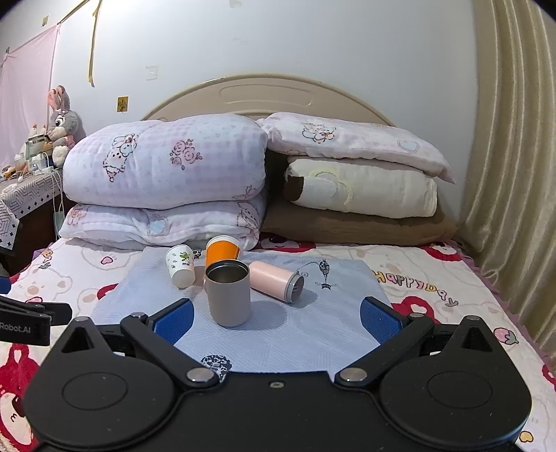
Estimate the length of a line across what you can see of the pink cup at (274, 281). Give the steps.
Physical size ≈ 6.3 cm
Edge pixels: (270, 297), (278, 267)
Size in pixels = √((278 − 270)² + (297 − 267)²) = 31 px
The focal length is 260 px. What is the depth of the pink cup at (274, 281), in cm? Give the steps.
Distance from the camera = focal length × physical size / size in pixels = 260 × 6.3 / 31 = 52.8 cm
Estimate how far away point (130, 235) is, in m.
0.655
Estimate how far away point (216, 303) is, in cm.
42.2
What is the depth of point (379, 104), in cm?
100.4
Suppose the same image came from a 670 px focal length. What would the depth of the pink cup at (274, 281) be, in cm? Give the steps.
Distance from the camera = focal length × physical size / size in pixels = 670 × 6.3 / 31 = 136.2 cm
